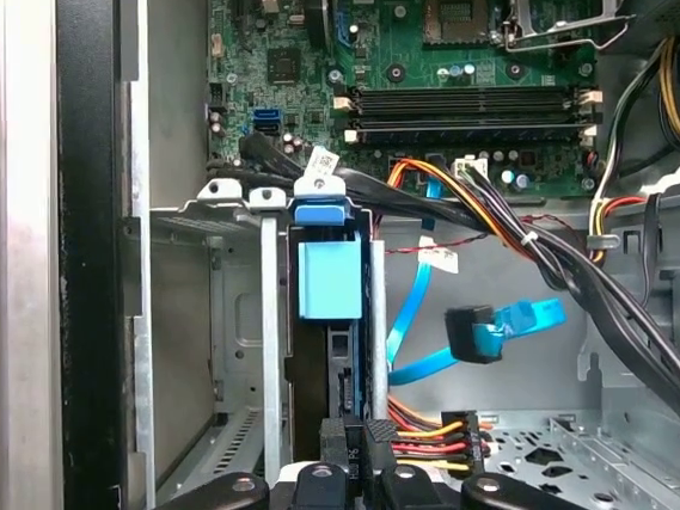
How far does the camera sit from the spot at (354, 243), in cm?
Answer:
Approximately 16.2 cm
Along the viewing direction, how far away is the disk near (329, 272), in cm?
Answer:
Approximately 16.0 cm
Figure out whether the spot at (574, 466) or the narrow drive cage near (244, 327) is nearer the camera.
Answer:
The spot at (574, 466)
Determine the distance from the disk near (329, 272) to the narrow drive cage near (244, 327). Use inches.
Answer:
Approximately 6.7 in
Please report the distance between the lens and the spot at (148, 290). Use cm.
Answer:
Approximately 15.1 cm
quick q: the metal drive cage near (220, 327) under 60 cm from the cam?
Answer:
Yes
